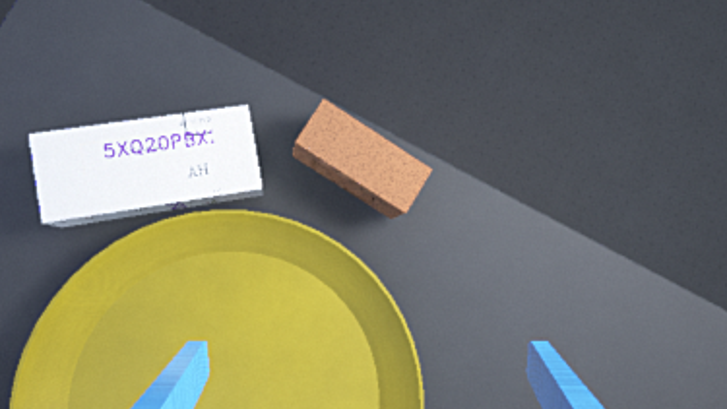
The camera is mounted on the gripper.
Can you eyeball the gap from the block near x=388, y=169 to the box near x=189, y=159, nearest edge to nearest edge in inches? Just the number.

1.0

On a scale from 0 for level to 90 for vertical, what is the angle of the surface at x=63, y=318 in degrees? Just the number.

41

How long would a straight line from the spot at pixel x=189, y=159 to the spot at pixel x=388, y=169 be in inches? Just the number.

5.2

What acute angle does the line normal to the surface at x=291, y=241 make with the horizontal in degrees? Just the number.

50

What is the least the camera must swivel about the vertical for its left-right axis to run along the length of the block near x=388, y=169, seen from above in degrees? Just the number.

32

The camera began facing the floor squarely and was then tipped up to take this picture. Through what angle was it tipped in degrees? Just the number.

12

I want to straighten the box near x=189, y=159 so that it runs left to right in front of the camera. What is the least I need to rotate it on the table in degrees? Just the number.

11

